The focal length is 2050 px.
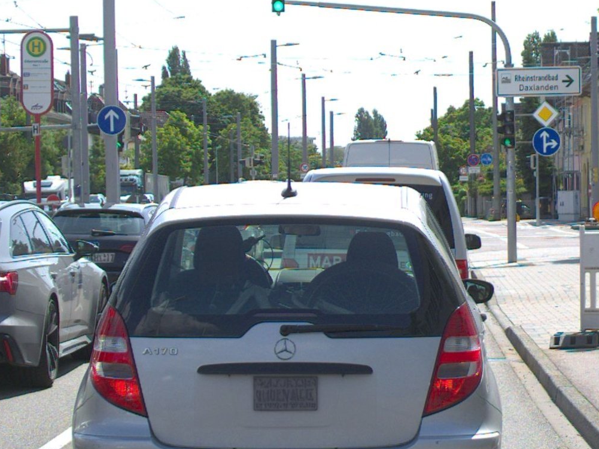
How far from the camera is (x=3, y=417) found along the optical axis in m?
14.1

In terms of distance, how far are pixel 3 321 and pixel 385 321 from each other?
25.3 feet

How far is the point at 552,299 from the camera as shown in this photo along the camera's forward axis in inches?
1126

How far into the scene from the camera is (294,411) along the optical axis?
798 cm

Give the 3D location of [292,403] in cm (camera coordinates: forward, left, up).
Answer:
(798, 3, -69)

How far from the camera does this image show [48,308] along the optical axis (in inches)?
613

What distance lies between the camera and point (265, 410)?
7995 millimetres

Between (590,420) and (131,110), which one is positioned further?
(131,110)

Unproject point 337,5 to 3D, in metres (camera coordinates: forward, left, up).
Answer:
(43.26, -0.80, 4.59)

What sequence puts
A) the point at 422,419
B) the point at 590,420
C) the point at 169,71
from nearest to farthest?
the point at 422,419 < the point at 590,420 < the point at 169,71

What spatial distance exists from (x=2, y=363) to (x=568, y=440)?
4622 mm

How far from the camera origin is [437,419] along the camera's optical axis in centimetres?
789

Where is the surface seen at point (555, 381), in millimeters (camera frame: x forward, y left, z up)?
(17020, -2133, -1300)

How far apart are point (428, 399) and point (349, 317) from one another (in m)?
1.31

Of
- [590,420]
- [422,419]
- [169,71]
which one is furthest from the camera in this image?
[169,71]

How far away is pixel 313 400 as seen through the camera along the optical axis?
25.8 feet

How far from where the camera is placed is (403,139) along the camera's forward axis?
3676 centimetres

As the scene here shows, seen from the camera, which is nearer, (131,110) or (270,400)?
(270,400)

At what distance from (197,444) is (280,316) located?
93cm

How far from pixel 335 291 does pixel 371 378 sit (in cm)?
101

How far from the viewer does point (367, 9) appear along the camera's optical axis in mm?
43414

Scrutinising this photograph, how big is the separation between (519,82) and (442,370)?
117ft

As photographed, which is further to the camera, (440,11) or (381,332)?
(440,11)
